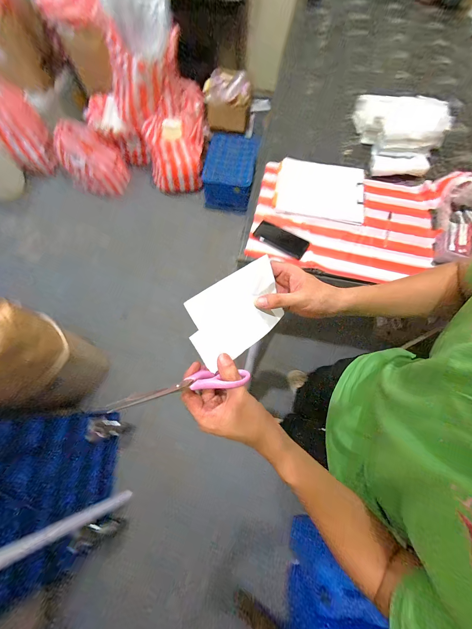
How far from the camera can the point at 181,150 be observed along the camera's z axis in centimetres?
159.0

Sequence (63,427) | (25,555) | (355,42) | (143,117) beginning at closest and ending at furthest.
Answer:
(25,555) → (63,427) → (355,42) → (143,117)

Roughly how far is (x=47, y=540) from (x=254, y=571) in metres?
0.795

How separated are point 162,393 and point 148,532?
134.0 cm

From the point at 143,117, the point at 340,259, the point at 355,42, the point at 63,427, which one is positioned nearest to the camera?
the point at 340,259

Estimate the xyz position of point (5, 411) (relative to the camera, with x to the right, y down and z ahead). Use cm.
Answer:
(-92.8, 39.1, 93.8)

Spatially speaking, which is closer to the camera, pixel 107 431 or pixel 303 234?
pixel 303 234

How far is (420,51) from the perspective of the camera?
1165mm

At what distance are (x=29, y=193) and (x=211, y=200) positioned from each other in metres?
1.594

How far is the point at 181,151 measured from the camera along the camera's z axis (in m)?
1.594

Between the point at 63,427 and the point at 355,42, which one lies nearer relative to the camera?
the point at 63,427

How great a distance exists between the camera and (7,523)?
0.795 metres

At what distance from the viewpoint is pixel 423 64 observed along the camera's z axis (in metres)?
1.145

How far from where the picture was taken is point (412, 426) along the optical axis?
27.0 cm

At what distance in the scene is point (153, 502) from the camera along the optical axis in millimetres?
1198

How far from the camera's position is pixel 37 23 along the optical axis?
1.508 m

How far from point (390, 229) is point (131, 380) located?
4.692 feet

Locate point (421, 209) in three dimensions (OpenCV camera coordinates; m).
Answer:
(0.613, -0.347, 0.770)

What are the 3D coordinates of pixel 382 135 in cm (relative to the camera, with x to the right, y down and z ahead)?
(51.7, -63.3, 82.3)

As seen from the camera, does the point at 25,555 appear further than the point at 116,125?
No

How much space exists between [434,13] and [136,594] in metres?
3.100

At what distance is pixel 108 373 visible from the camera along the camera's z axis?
50.91 inches

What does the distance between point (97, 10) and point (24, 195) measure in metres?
1.375
